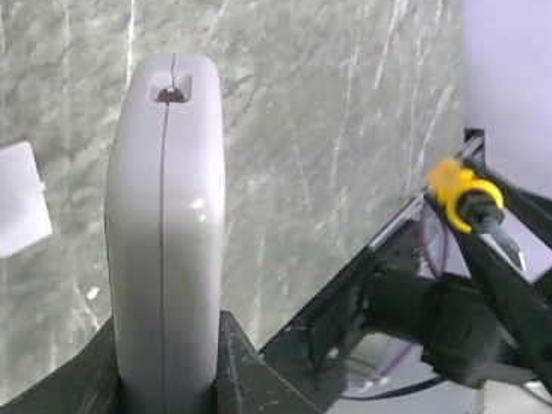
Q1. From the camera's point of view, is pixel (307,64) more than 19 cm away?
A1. yes

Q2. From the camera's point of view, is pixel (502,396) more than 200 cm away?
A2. no

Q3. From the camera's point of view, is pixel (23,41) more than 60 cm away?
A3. no

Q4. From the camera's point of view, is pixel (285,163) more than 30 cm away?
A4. yes

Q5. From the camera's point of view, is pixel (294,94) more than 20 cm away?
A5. yes

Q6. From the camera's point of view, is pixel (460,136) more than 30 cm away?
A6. yes

